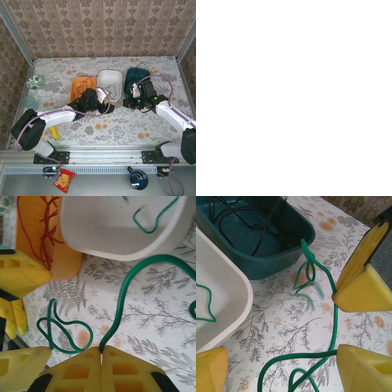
gripper advance to level with the teal tub at (277, 267): 0.19 metres
the white tub at (237, 280) offset from gripper (L/R): Left 0.05 metres
the white tub at (237, 280) distance along gripper axis: 0.12 metres
